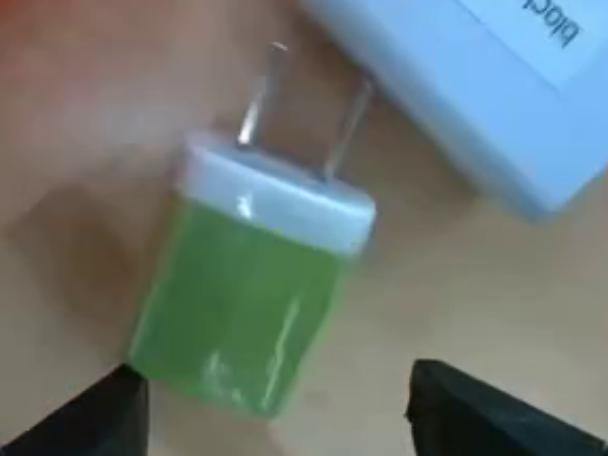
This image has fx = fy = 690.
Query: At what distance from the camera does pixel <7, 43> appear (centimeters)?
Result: 11.8
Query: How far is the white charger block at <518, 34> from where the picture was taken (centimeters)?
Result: 10.0
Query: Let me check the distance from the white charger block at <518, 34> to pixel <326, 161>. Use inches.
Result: 1.5
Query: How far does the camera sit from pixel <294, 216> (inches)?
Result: 4.2
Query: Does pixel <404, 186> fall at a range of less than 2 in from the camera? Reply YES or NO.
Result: NO
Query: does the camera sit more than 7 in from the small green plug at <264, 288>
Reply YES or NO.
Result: NO
